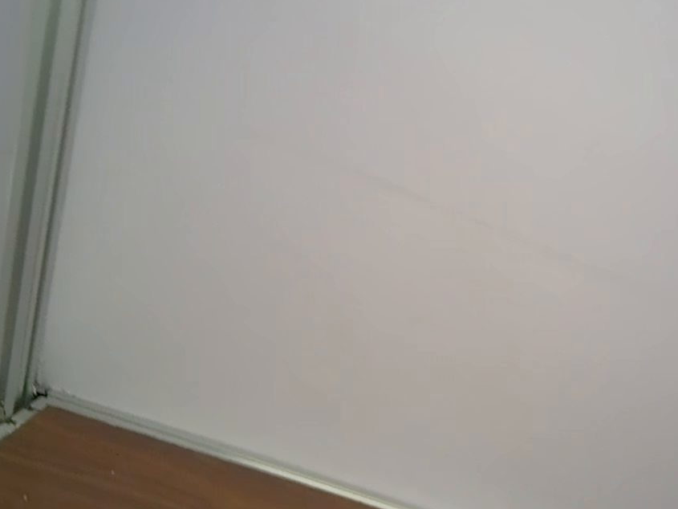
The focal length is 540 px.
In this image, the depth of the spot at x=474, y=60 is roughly 49.8 centimeters.
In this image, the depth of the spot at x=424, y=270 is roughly 54.2 centimeters.
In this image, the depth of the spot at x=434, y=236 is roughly 53.4 centimeters.
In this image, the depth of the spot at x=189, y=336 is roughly 57.3 centimeters.
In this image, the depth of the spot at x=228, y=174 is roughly 54.2 centimeters.
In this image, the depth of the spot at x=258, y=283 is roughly 55.8 centimeters.
